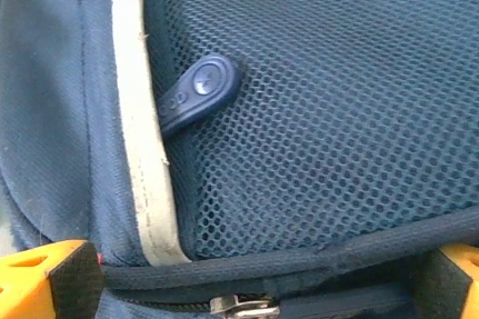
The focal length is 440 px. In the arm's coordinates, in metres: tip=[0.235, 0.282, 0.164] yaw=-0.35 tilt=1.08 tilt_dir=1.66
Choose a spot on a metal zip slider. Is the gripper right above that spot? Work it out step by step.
Metal zip slider: at (245, 311)
Spot straight below the gripper: (256, 260)
Error right in the image ≈ -0.003 m
Error up in the image ≈ -0.010 m
Image right, in the arm's axes = (cos(yaw), sin(yaw)) = (cos(-0.35), sin(-0.35)) = (0.939, -0.343)
Image up, in the arm's axes = (-sin(yaw), cos(yaw)) = (0.343, 0.939)
Move = error right × image right + error up × image up = -0.003 × (0.939, -0.343) + (-0.010) × (0.343, 0.939) = (-0.006, -0.008) m
New position = tip + move = (0.235, 0.282) + (-0.006, -0.008) = (0.229, 0.274) m
Length of the move = √((-0.006)² + (-0.008)²) = 0.010 m
Lined up (within 0.02 m)? 0.010 < 0.02, so yes
